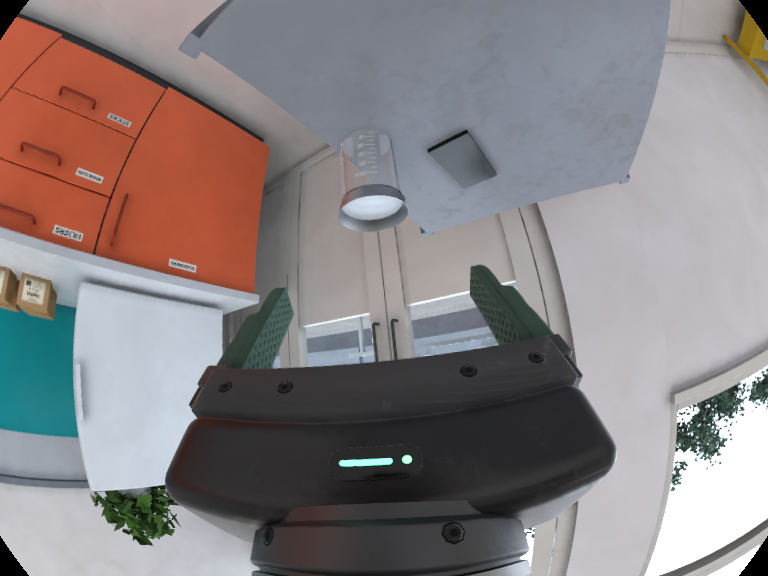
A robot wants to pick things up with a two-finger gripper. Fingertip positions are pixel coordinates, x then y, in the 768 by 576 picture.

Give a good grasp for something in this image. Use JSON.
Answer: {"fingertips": [[440, 172], [490, 149]]}

